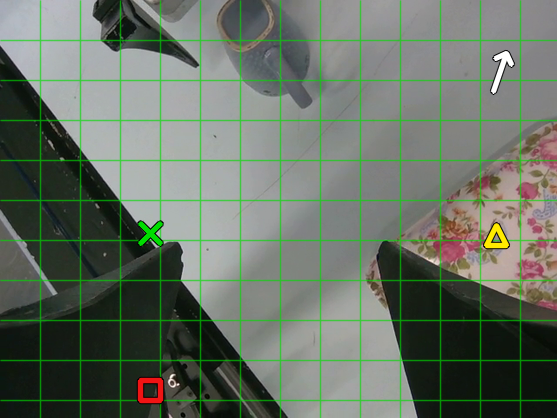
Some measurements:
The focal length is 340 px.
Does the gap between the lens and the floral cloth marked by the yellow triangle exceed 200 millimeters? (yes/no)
yes

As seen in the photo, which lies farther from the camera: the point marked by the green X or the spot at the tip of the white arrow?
The point marked by the green X is further.

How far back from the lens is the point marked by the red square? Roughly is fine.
115 millimeters from the camera.

